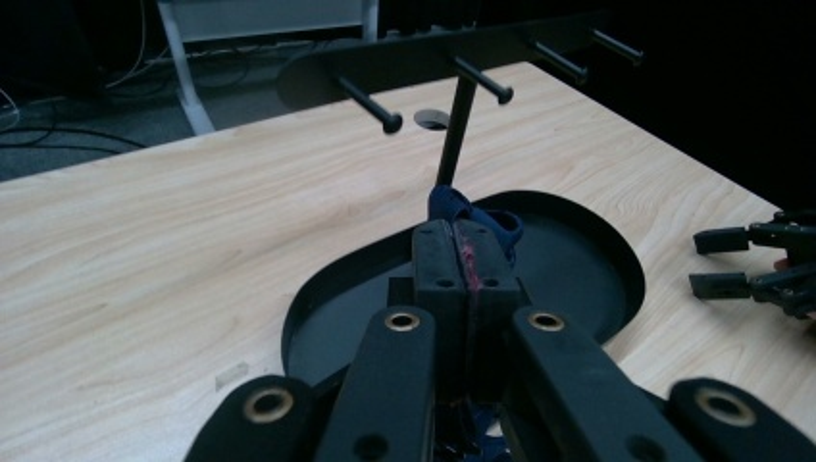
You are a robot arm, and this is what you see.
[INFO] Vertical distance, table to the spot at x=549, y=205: 0.021m
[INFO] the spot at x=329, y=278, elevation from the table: 0.018m
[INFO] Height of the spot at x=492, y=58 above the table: 0.179m
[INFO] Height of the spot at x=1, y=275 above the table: 0.000m
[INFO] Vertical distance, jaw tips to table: 0.188m
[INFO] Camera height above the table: 0.274m
